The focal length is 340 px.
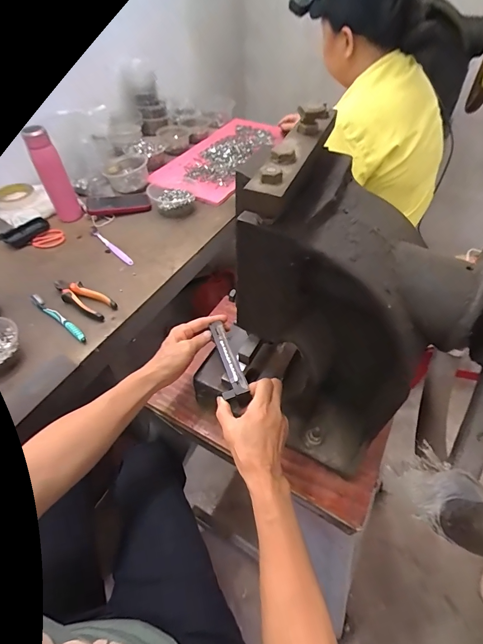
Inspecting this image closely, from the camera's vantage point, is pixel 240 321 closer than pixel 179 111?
Yes

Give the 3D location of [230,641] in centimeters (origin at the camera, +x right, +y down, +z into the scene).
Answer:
(-1.5, 44.6, 46.8)

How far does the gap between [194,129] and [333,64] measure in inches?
19.44

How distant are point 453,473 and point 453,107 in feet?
4.327

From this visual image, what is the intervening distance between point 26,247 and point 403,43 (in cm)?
94.3

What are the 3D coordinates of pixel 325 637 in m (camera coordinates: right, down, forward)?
(0.078, 0.291, 0.309)

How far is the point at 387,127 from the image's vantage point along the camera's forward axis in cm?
72.2

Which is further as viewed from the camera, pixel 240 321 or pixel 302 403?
pixel 302 403

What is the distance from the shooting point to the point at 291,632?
313mm

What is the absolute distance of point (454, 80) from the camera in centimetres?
111.9

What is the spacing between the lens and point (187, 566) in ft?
1.726

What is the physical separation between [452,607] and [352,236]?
3.717 feet

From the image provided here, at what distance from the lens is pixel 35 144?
74.5 centimetres

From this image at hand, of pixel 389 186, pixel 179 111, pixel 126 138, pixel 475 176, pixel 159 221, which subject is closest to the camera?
pixel 389 186

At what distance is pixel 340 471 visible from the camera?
1.665ft

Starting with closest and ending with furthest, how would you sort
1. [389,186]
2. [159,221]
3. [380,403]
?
[380,403], [389,186], [159,221]

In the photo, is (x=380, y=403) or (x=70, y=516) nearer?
(x=380, y=403)

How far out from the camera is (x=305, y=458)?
534 mm

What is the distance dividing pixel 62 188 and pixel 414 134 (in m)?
0.849

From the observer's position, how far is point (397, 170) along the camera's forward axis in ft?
2.480

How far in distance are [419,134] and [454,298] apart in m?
0.626

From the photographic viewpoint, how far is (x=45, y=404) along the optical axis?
0.564 m

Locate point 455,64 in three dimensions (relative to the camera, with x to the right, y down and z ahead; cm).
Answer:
(68.4, -82.3, 108.7)
